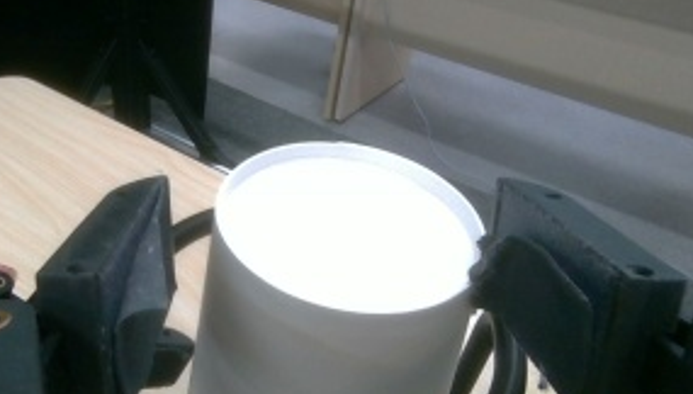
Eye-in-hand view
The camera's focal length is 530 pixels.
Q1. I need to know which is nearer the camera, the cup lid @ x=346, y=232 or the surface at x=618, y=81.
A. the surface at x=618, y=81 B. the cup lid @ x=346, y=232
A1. B.

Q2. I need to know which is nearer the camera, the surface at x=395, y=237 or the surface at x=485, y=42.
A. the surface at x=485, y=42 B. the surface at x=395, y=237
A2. B.

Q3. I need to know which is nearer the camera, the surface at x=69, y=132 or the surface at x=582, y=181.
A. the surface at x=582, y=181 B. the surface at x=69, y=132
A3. B.

